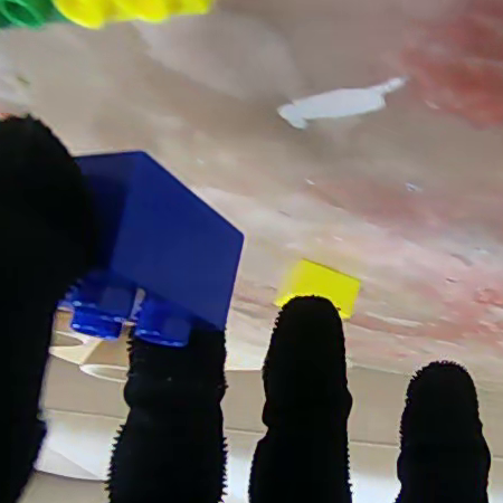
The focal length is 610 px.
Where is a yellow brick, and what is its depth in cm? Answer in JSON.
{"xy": [312, 280], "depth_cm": 29.7}
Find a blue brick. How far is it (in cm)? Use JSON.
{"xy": [158, 285], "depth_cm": 11.1}
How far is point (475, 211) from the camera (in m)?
0.198
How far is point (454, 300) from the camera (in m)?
0.288
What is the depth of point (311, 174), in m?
0.207
